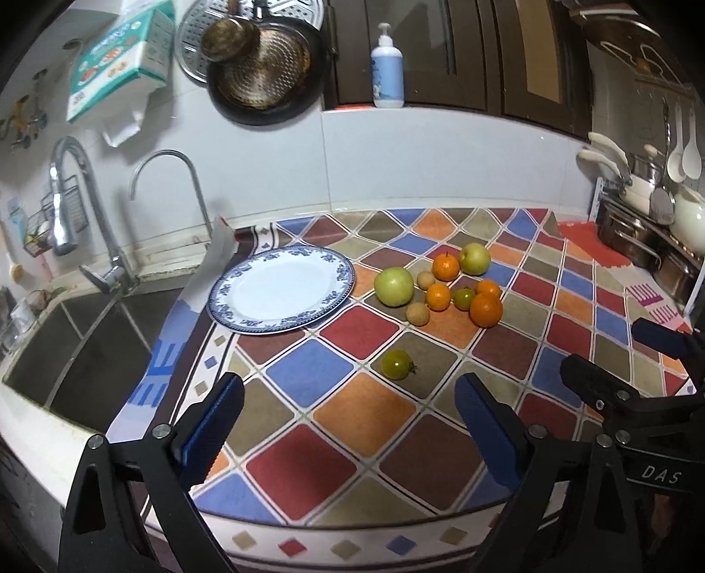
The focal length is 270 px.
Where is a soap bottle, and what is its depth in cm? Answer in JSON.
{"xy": [387, 71], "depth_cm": 36.3}
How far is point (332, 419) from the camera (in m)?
0.223
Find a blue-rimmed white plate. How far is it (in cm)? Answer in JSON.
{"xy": [282, 289], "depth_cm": 39.0}
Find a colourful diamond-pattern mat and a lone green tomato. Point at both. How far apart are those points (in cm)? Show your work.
Colourful diamond-pattern mat: pixel (366, 414), depth ≈ 22.4 cm
Lone green tomato: pixel (398, 364), depth ≈ 24.5 cm
Difference in the image plane ≈ 5.2 cm
Depth difference = 24.5 − 22.4 = 2.1 cm
Straight-line distance = √(difference in the image plane² + depth difference²) = √(5.2² + 2.1²) = 5.6 cm
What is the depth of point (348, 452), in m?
0.195
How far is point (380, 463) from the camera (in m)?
0.185
